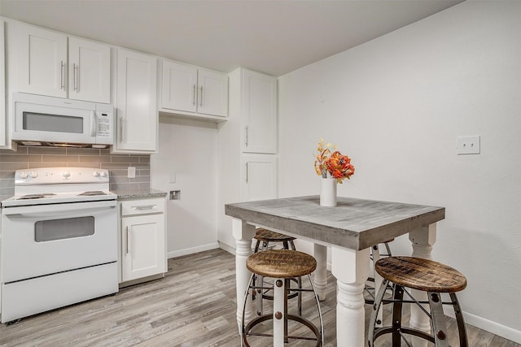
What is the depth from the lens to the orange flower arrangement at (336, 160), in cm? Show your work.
Opposite edges: (316, 149), (354, 173)
Actual span across the line of sight: about 28.8 cm
Span in the image = sqrt((354 - 316)^2 + (173 - 149)^2) = 45 px
Focal length: about 270 px
Depth = focal length * actual span / span in the image = 270 * 28.8 / 45 = 172.8 cm
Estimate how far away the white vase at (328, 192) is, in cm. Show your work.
Opposite edges: (328, 177), (328, 206)
Actual span across the line of sight: about 19.4 cm
Span in the image = 206 - 177 = 29 px
Depth = focal length * actual span / span in the image = 270 * 19.4 / 29 = 180.6 cm
